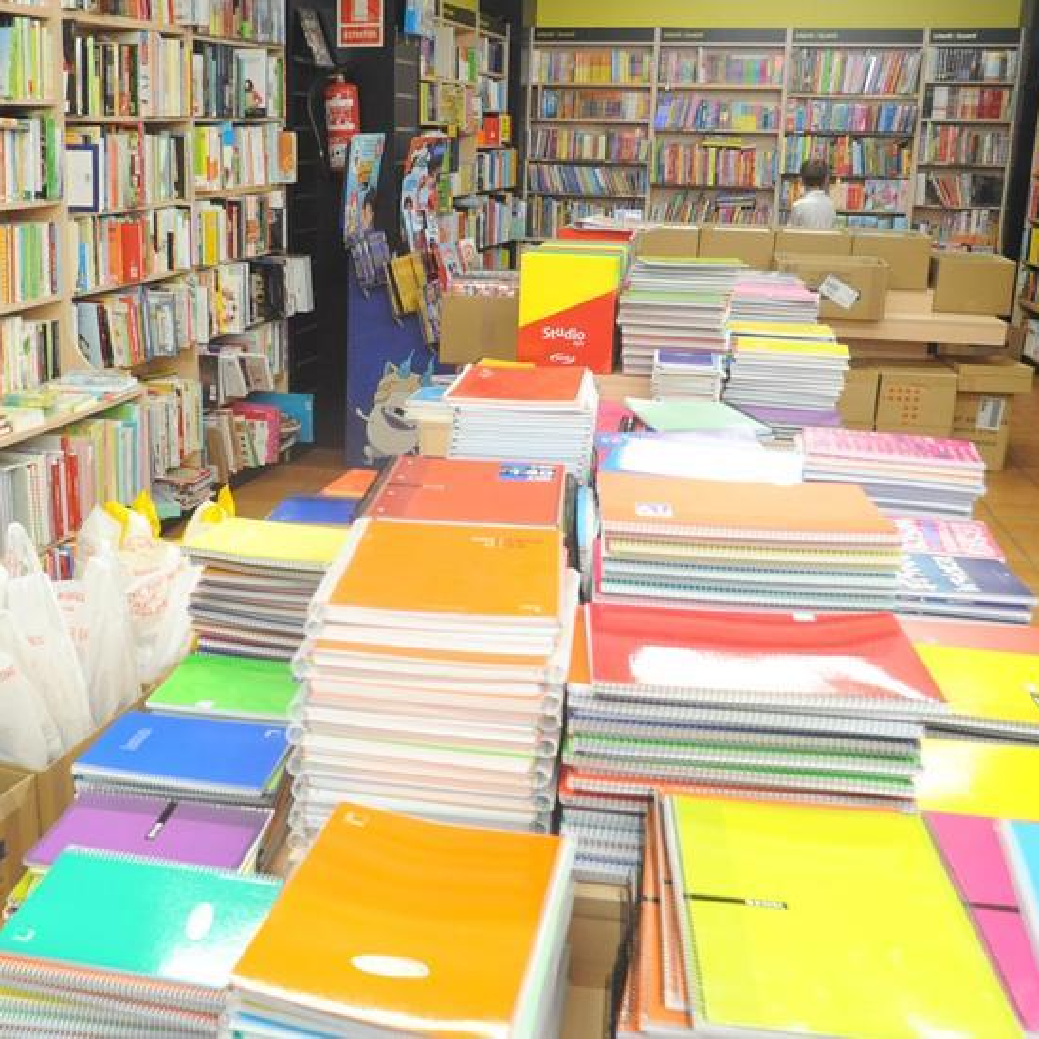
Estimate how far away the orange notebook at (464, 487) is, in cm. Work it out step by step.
Opposite edges: (373, 487), (569, 496)
Physical size ≈ 29.1 cm
Size in pixels = sqrt((569 - 373)^2 + (496 - 487)^2) = 196 px
Focal length ≈ 1350 px
Distance = focal length * physical size / size in pixels = 1350 * 29.1 / 196 = 200.4 cm
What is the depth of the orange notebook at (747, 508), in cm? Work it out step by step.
Opposite edges: (598, 504), (889, 519)
Physical size ≈ 38.8 cm
Size in pixels = sqrt((889 - 598)^2 + (519 - 504)^2) = 291 px
Distance = focal length * physical size / size in pixels = 1350 * 38.8 / 291 = 180.0 cm
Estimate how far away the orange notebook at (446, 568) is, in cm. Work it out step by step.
Opposite edges: (328, 580), (562, 589)
Physical size ≈ 26.7 cm
Size in pixels = sqrt((562 - 328)^2 + (589 - 580)^2) = 234 px
Distance = focal length * physical size / size in pixels = 1350 * 26.7 / 234 = 154.0 cm
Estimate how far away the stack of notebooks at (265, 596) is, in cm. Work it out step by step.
Opposite edges: (179, 540), (348, 539)
Physical size ≈ 24.8 cm
Size in pixels = sqrt((348 - 179)^2 + (540 - 539)^2) = 169 px
Distance = focal length * physical size / size in pixels = 1350 * 24.8 / 169 = 198.1 cm
